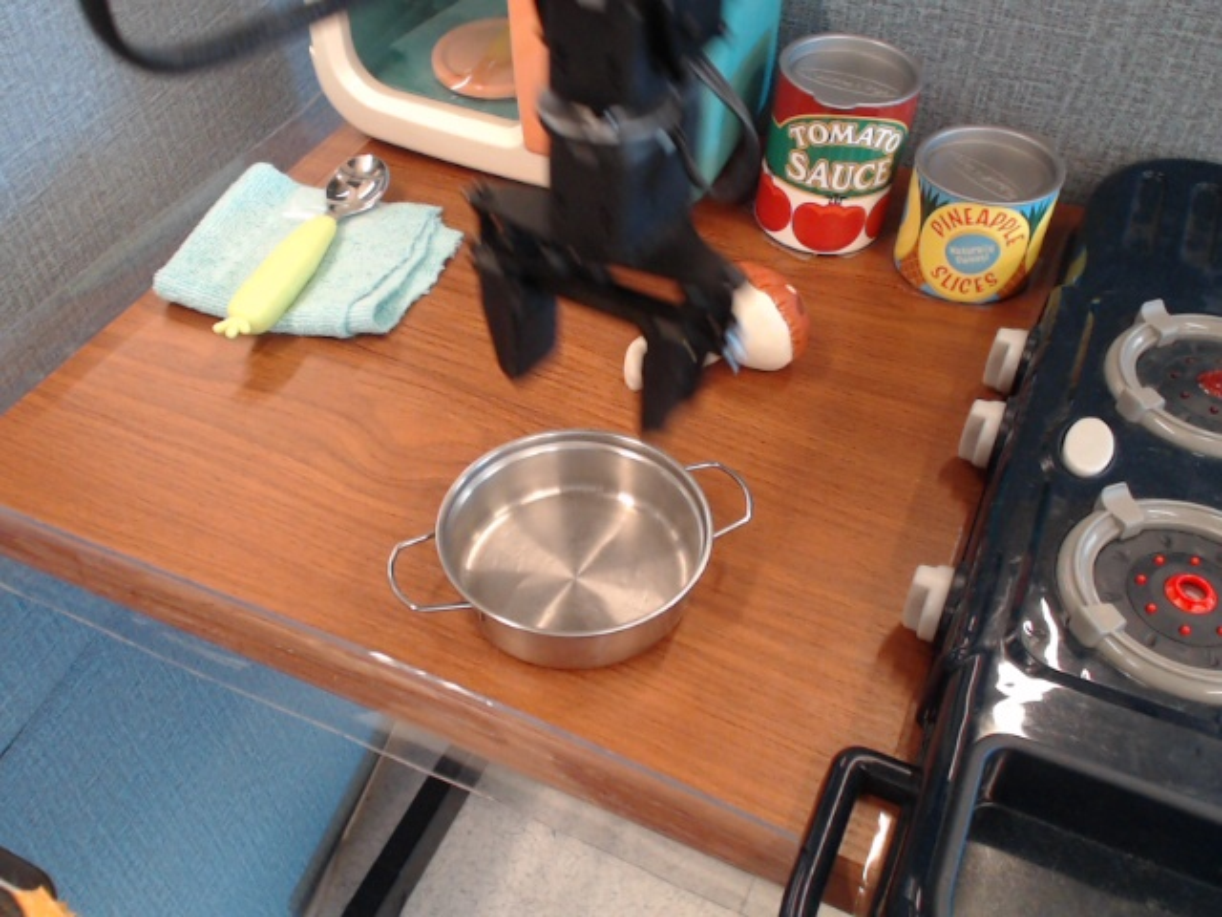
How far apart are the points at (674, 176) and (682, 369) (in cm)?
6.1
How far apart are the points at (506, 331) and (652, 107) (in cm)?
9.9
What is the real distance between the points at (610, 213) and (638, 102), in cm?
3.6
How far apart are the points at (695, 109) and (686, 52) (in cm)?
3.7
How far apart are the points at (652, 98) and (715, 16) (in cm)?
3.1
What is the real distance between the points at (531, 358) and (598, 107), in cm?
11.1
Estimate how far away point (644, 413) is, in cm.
38.5
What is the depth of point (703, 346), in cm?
36.6
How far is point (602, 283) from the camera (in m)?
0.38
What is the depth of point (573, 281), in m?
0.38
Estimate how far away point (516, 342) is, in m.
0.40
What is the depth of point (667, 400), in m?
0.38
